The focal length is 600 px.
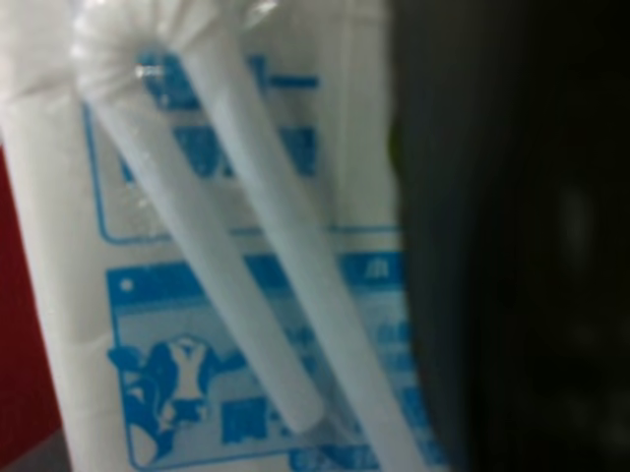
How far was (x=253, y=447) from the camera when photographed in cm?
7.7

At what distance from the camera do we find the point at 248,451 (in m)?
0.08

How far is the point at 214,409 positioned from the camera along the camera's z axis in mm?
78
